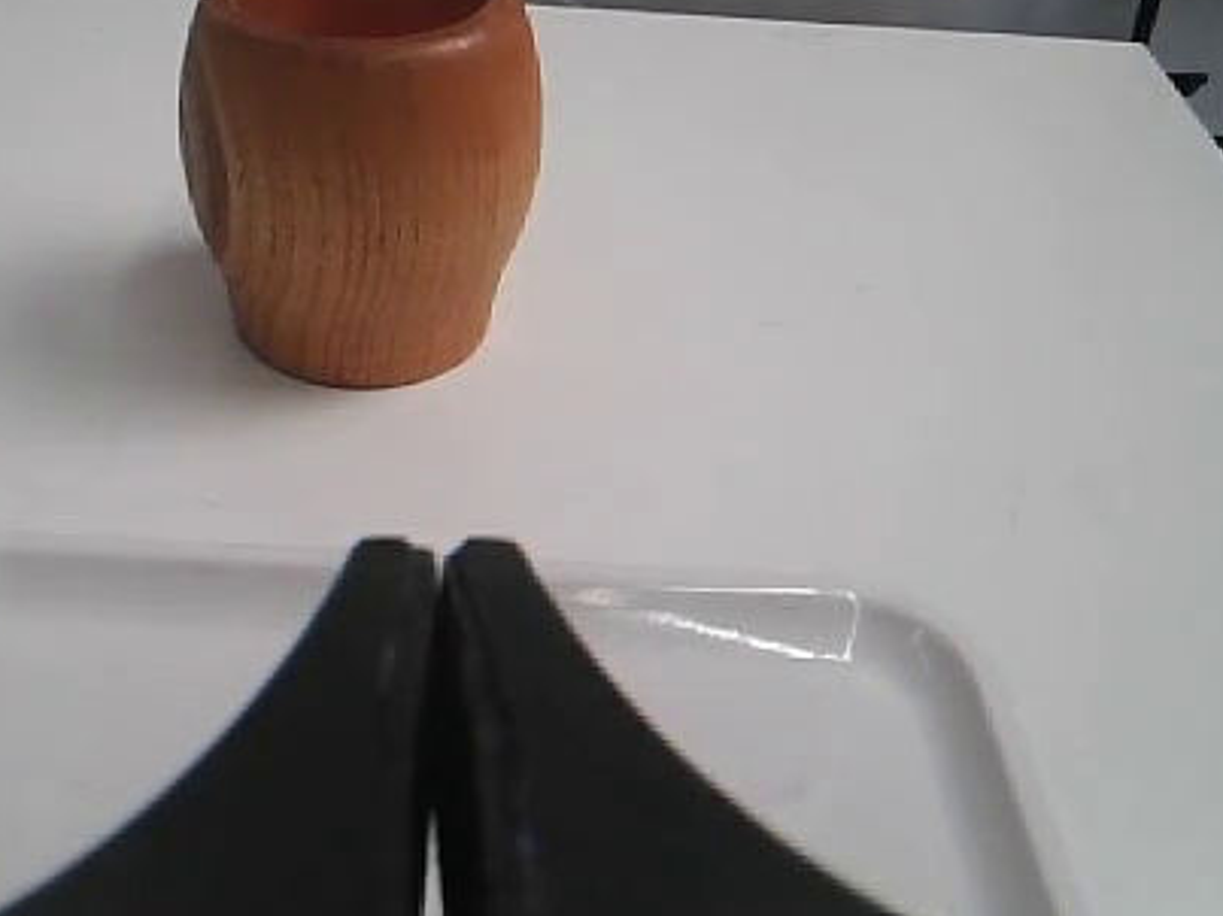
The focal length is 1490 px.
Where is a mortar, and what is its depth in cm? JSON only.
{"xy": [362, 162], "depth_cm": 39.0}
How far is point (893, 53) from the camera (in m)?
0.674
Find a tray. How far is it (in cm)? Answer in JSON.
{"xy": [784, 699], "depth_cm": 34.9}
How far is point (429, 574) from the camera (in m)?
0.109
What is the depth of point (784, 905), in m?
0.066
